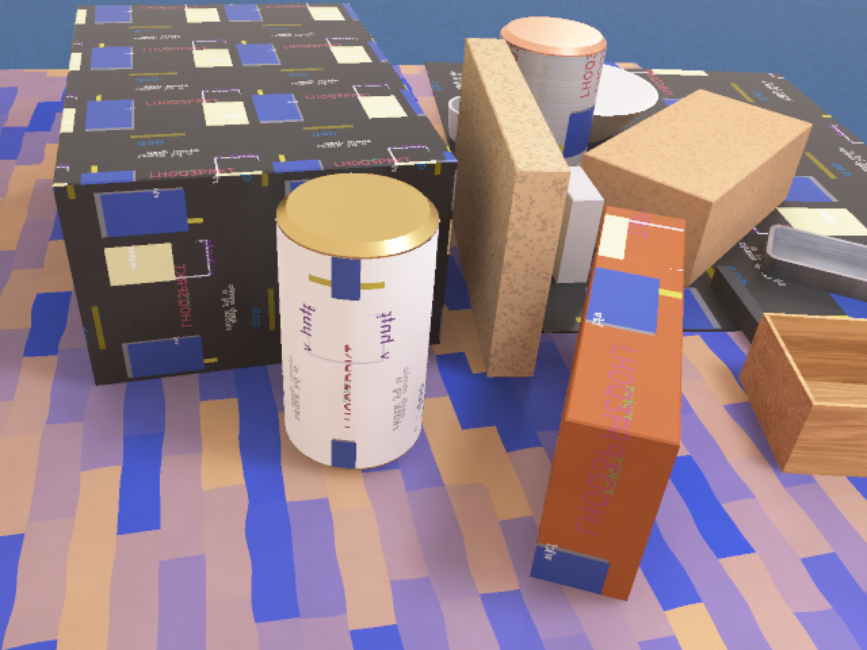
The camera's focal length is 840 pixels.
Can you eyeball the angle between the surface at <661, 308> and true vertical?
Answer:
About 90 degrees
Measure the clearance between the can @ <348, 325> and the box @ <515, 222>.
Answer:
About 46 mm
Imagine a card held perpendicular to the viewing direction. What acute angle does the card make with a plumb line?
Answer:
About 36 degrees
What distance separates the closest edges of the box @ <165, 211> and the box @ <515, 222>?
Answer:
About 22 mm
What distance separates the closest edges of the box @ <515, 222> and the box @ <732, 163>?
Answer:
About 53 mm
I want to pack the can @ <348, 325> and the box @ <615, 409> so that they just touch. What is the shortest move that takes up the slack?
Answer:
About 64 mm
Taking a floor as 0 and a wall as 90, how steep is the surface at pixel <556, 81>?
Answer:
About 90 degrees
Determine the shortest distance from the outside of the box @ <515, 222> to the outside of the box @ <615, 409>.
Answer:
About 19 mm
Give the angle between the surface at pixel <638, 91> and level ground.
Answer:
About 49 degrees
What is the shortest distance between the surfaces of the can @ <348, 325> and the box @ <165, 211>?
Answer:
About 21 mm
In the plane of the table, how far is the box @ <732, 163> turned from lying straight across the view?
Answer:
About 51 degrees
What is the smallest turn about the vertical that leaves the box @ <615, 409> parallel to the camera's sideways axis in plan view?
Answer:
About 76 degrees
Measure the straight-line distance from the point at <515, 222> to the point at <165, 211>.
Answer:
About 159 mm
